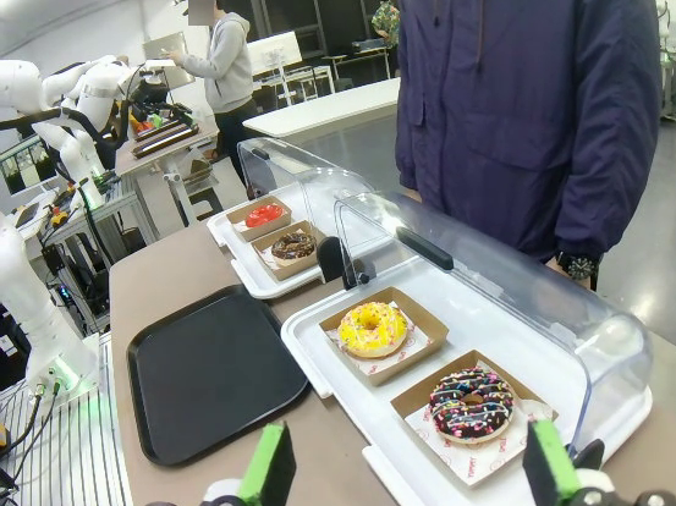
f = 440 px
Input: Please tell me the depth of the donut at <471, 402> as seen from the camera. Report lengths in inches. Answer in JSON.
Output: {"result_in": 18.1}
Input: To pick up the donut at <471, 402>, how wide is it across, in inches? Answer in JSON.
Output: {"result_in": 3.5}
